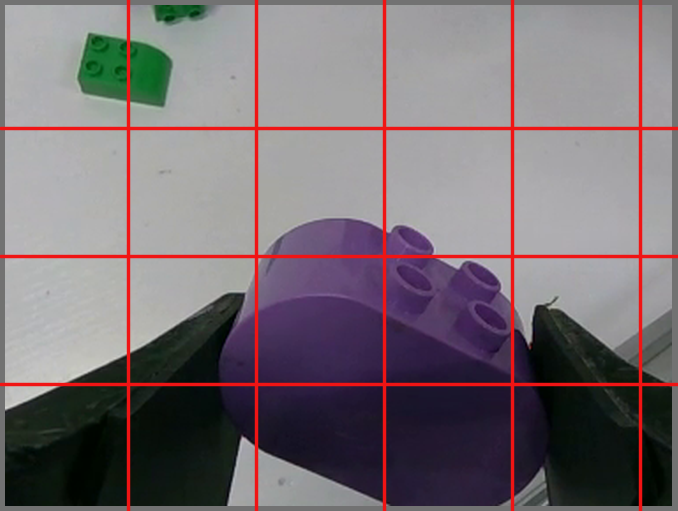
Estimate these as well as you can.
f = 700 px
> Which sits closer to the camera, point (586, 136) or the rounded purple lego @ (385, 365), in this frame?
The rounded purple lego @ (385, 365)
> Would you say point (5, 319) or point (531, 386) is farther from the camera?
Point (5, 319)
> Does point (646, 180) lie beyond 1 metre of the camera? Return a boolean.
False
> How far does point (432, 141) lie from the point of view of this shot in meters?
~0.467 metres
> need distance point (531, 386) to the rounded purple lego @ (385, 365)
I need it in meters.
~0.026 metres
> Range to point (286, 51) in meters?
~0.466 metres
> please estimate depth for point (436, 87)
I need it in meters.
~0.478 metres
